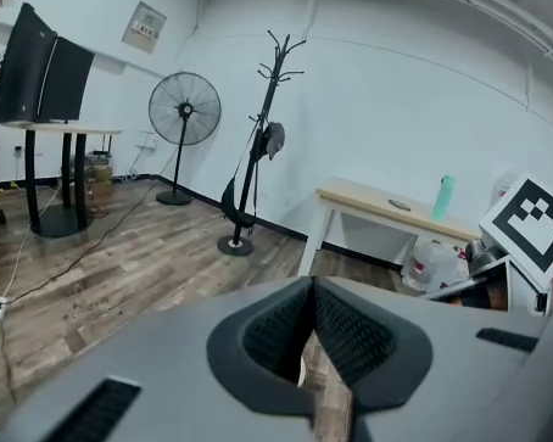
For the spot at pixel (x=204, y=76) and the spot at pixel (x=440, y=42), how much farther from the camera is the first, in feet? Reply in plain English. Something like 4.1 ft.
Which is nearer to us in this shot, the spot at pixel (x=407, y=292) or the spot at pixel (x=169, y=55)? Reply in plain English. The spot at pixel (x=407, y=292).
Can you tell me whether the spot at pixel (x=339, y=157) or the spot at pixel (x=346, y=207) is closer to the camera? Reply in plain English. The spot at pixel (x=346, y=207).
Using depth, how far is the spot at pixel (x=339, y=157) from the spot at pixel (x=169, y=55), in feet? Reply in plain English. 10.3 ft or so.
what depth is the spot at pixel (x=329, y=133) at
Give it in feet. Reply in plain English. Approximately 6.0 ft.
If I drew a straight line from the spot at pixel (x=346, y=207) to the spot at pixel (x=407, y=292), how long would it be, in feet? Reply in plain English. roughly 4.8 ft
